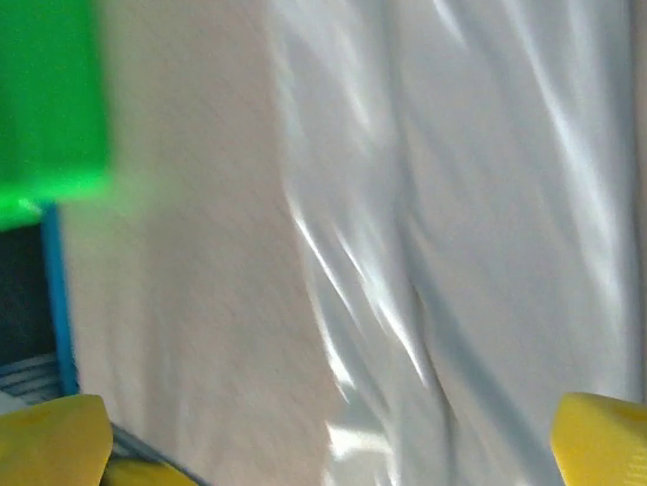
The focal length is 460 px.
From where the picture was taken, pixel (126, 297) is about 548 mm away.
From where the picture was taken, pixel (171, 197) is about 458 mm away.
From where the picture was taken, pixel (243, 255) is about 392 mm away.
From where the picture was taken, pixel (228, 407) is about 433 mm away.
From where the picture was taken, pixel (197, 169) is about 423 mm away.
From where the picture was taken, pixel (10, 307) is about 707 mm away.
Pixel (462, 113) appears at a camera distance of 254 mm.
